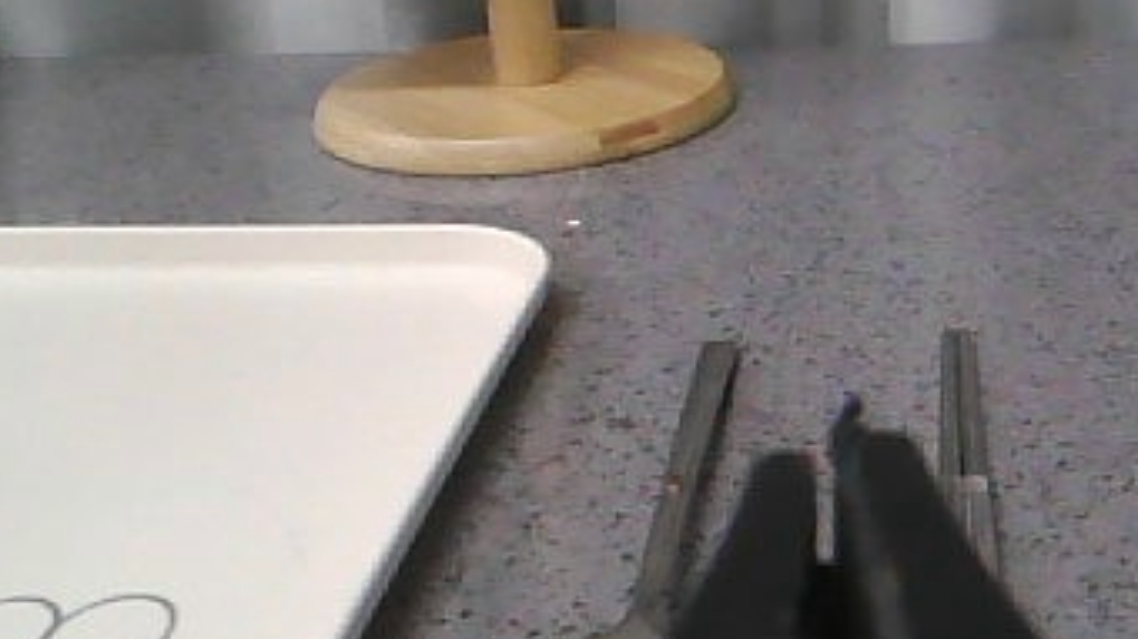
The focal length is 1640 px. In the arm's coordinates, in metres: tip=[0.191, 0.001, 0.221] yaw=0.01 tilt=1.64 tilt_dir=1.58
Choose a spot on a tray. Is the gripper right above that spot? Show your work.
Tray: at (92, 486)
Where the gripper would land: below the image
Gap right in the image ≈ -0.163 m
Gap up in the image ≈ 0.215 m
Image right, in the arm's axes = (cos(yaw), sin(yaw)) = (cos(0.01), sin(0.01)) = (1.000, 0.010)
Image up, in the arm's axes = (-sin(yaw), cos(yaw)) = (-0.010, 1.000)
Move = gap right × image right + gap up × image up = -0.163 × (1.000, 0.010) + 0.215 × (-0.010, 1.000) = (-0.165, 0.213) m
New position = tip + move = (0.191, 0.001) + (-0.165, 0.213) = (0.026, 0.214) m
Length of the move = √((-0.165)² + 0.213²) = 0.269 m
Lined up (within 0.02 m)? 0.269 ≥ 0.02, so no
